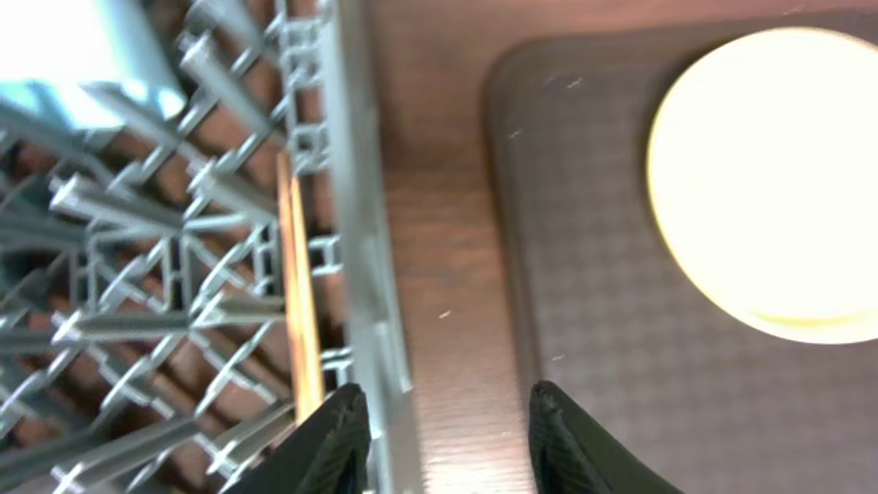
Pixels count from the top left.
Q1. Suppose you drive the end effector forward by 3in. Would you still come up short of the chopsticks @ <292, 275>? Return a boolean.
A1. true

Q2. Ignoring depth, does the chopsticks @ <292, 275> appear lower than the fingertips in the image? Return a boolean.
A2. false

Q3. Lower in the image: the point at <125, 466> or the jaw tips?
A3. the point at <125, 466>

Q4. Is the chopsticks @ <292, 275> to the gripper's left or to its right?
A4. left

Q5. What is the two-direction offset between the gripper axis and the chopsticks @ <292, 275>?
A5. 3.2in left, then 1.8in down

